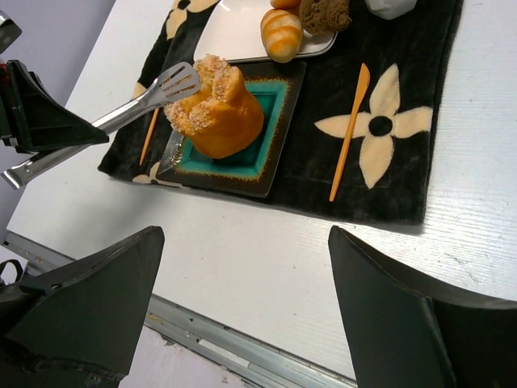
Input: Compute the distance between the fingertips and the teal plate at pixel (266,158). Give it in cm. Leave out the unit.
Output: 28.9
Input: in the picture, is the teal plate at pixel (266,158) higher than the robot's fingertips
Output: yes
